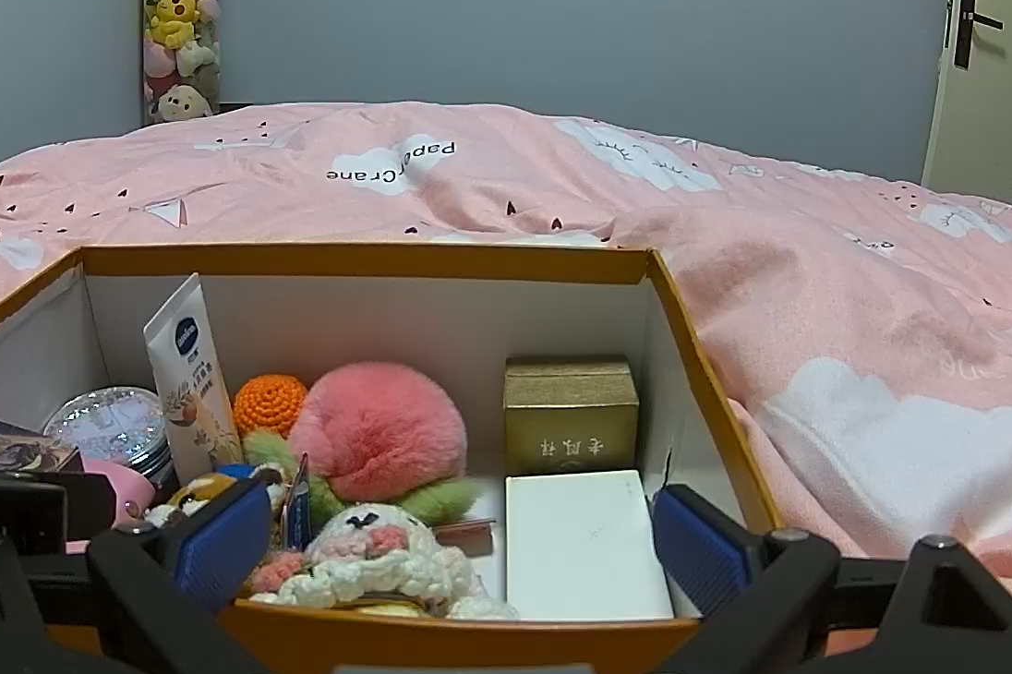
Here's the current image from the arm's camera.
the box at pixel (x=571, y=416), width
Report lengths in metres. about 0.059 metres
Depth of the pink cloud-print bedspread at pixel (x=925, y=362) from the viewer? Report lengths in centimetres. about 31.2 centimetres
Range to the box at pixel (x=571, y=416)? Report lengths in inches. about 11.8 inches
